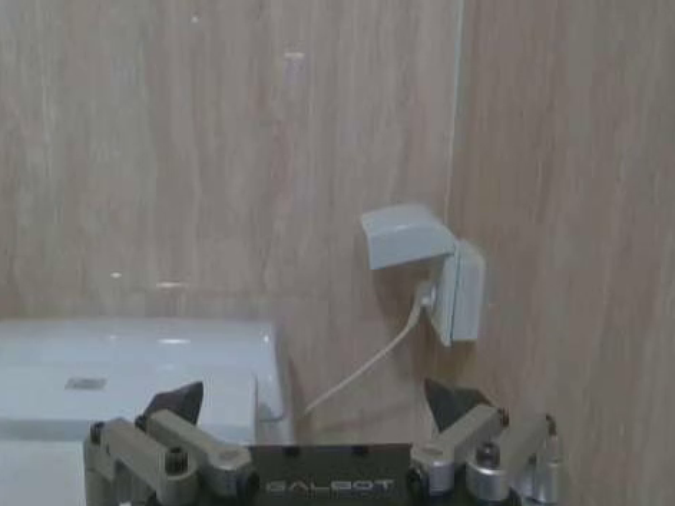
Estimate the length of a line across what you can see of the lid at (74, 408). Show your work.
True span: about 7.9 cm
Edge pixels: (74, 439), (75, 366)
Span in pixels = sqrt((75 - 74)^2 + (439 - 366)^2) = 73 px
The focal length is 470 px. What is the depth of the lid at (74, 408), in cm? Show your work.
Distance = focal length * true span / span in pixels = 470 * 7.9 / 73 = 50.9 cm
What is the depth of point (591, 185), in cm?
41.4
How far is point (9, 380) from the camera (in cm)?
52.4
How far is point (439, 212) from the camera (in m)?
0.749
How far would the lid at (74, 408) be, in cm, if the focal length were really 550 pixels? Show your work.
Distance = focal length * true span / span in pixels = 550 * 7.9 / 73 = 59.5 cm
